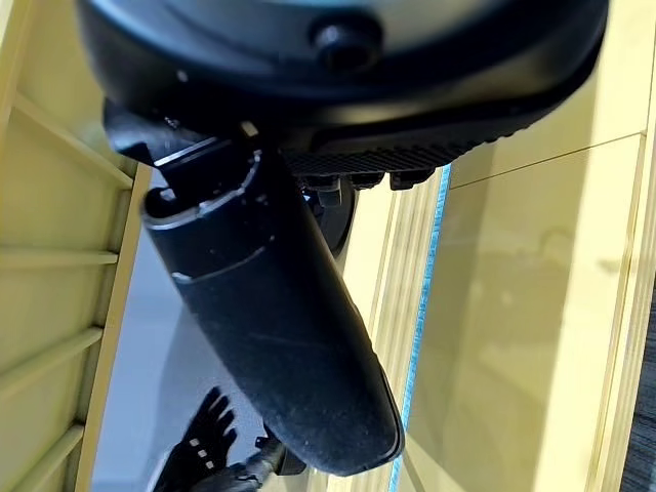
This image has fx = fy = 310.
**Question:** Tell me: pixel (331, 404) or pixel (153, 41), which is nearer the camera?
**Answer:** It's pixel (153, 41).

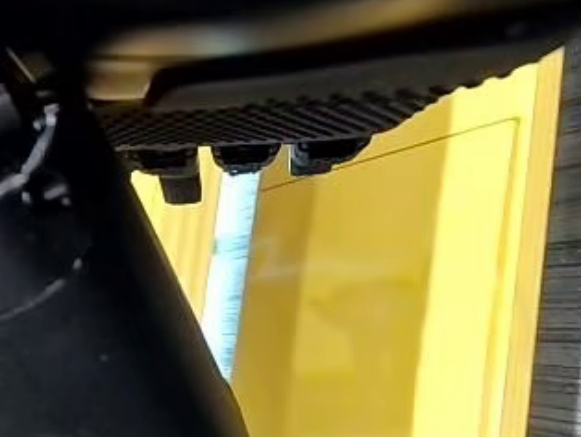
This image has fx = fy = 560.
**Question:** Tell me: pixel (160, 297) or pixel (359, 336), which is nearer the camera?
**Answer:** It's pixel (160, 297).

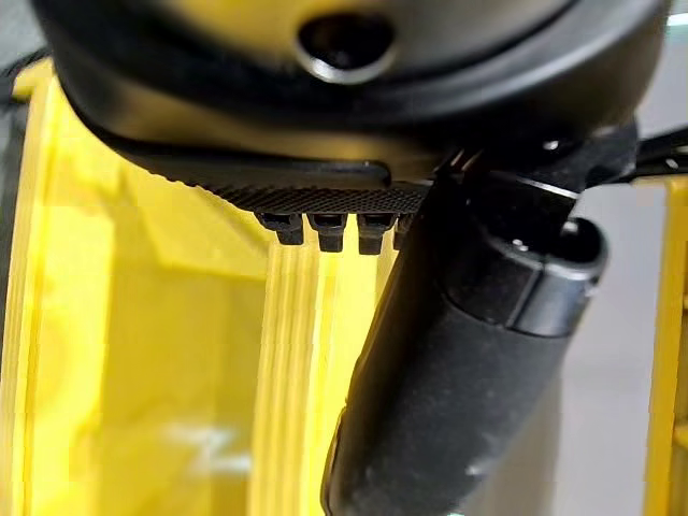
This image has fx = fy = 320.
**Question:** Tell me: pixel (448, 413) or pixel (60, 423), which is nearer the camera?
**Answer:** It's pixel (448, 413).

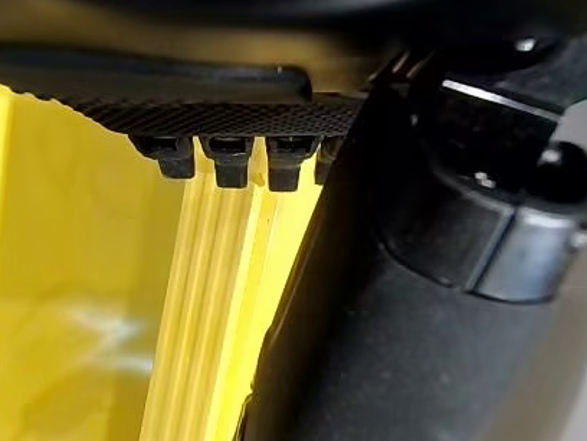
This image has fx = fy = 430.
**Question:** Tell me: pixel (16, 238) or pixel (210, 103), which is nearer the camera?
**Answer:** It's pixel (210, 103).

